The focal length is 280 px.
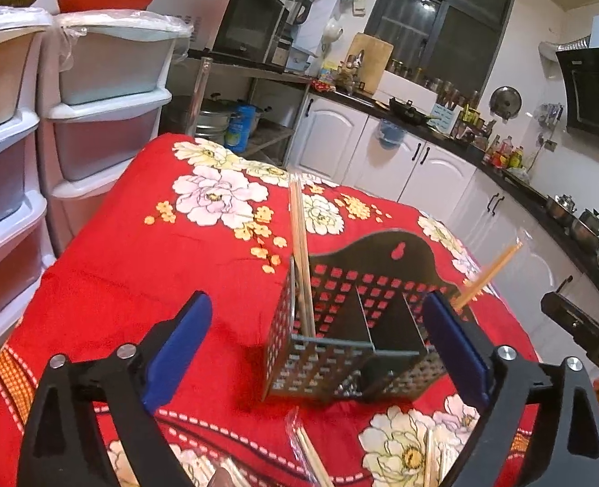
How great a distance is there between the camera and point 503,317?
40.1cm

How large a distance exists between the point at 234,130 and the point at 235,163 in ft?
1.66

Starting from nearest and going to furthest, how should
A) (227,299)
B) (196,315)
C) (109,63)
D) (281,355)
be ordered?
1. (196,315)
2. (281,355)
3. (227,299)
4. (109,63)

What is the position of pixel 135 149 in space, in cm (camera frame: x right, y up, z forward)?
(-39.8, 21.6, 55.2)

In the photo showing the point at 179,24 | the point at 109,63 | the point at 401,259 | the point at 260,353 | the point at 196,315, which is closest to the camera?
the point at 196,315

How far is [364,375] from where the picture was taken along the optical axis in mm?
226

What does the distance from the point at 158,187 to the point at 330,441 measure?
42.5 centimetres

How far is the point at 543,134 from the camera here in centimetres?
138.3

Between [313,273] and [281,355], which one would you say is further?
[313,273]

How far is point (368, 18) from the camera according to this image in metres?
1.60

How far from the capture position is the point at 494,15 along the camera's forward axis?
129.1 centimetres

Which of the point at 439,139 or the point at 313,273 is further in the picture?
the point at 439,139

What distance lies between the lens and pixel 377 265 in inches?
8.95

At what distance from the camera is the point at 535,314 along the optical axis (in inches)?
27.79

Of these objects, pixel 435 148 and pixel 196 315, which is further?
pixel 435 148

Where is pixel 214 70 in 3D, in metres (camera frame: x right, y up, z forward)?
(-0.230, 0.442, 0.597)

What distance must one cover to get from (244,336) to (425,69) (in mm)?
2393

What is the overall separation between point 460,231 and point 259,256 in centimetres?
158.8

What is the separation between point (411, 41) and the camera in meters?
1.74

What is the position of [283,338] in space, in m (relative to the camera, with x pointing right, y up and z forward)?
(-0.011, -0.066, 0.184)

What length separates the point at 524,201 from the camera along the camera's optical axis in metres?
0.95

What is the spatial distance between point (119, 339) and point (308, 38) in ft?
6.68

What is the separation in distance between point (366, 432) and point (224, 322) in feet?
0.58
